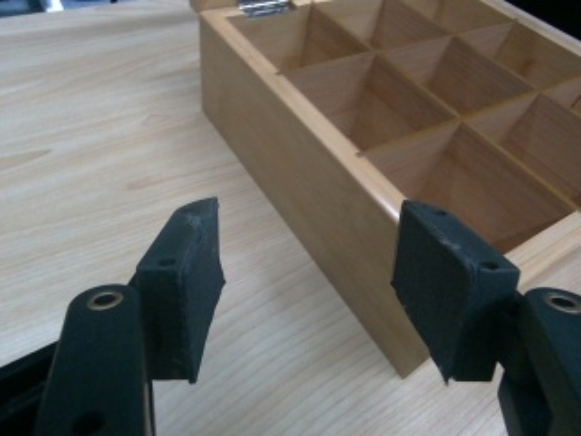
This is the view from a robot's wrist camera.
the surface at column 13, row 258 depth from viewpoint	0.20 m
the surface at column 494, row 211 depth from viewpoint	0.21 m
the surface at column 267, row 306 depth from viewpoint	0.21 m
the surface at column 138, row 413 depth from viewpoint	0.05 m
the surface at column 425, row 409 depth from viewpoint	0.18 m
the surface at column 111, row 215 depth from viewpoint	0.23 m
